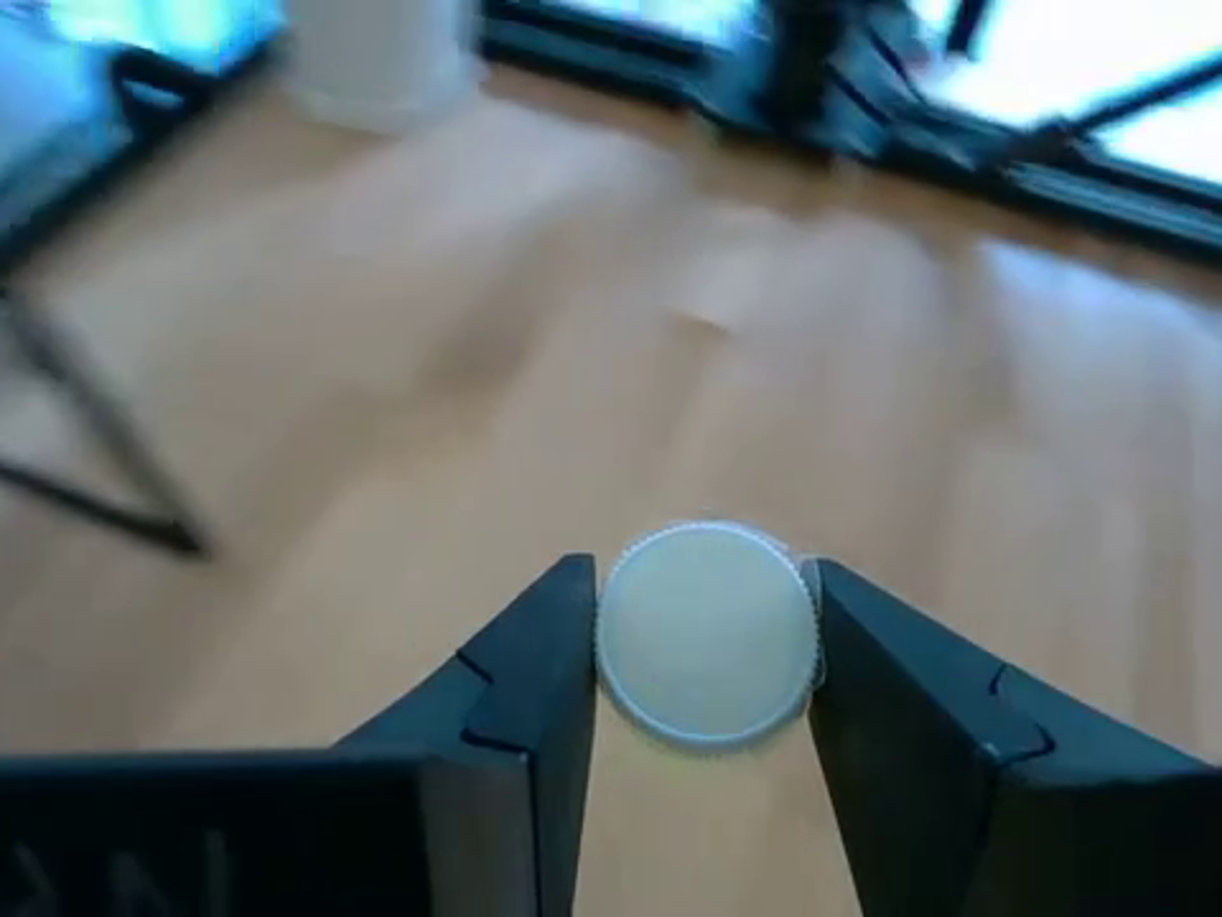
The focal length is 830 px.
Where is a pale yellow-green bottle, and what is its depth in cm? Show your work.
Pixel: (703, 635)
Endpoints: (707, 520), (707, 752)
Apparent span = 752 - 520 = 232 px
Real span ≈ 2.7 cm
Depth = focal length · real span / apparent span = 830 · 2.7 / 232 = 9.7 cm
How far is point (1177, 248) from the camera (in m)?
0.546
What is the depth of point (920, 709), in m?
0.071
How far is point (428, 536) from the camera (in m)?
0.389
